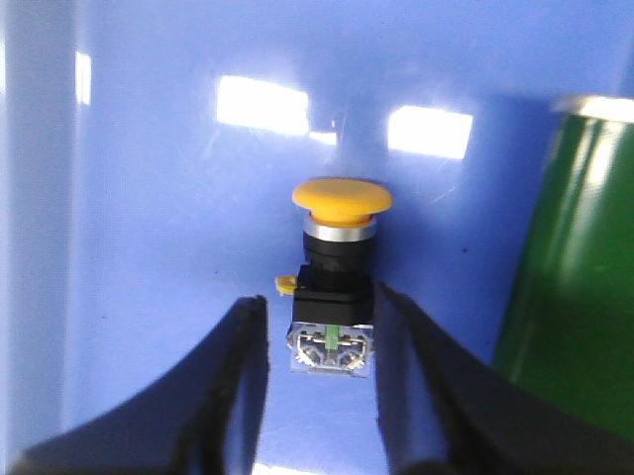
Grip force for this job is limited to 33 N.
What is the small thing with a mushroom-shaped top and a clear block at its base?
It looks like a push-button switch with a see-through contact block.
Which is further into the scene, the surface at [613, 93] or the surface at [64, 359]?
surface at [64, 359]
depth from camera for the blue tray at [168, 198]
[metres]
0.208
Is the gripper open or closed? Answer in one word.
Open
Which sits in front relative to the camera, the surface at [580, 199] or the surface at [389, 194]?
surface at [580, 199]
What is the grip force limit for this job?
The grip force limit is 33 N.
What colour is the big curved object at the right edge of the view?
Dark green
